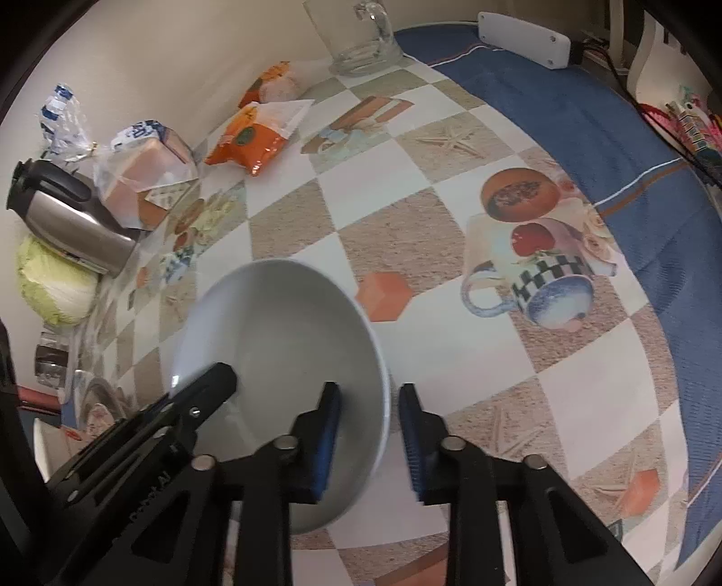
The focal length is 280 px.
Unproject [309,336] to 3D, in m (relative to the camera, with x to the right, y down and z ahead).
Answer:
(-0.028, 0.010, 0.135)

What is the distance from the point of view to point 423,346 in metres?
0.135

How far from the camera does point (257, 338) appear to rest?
0.459 ft

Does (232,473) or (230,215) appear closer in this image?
(232,473)

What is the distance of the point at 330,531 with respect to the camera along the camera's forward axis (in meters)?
0.124

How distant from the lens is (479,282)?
0.436ft

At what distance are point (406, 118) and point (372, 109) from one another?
0.040 m

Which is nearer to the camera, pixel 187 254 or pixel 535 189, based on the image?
pixel 535 189

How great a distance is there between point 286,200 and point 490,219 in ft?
0.485

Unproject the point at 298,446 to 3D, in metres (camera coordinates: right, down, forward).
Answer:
(-0.020, 0.038, 0.075)

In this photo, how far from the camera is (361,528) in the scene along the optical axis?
119 mm

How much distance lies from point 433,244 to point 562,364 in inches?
3.68

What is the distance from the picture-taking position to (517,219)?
133 mm

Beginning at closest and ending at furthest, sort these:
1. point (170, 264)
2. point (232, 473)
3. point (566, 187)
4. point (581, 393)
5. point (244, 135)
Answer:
point (232, 473), point (581, 393), point (566, 187), point (244, 135), point (170, 264)

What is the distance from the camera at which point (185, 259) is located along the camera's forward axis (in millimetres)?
226

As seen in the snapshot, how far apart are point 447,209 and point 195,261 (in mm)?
218

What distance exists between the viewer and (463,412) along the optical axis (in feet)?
0.395

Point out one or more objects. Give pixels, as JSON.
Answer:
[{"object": "blue cloth", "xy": [586, 117]}, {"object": "cabbage", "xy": [49, 283]}, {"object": "white box", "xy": [523, 40]}]
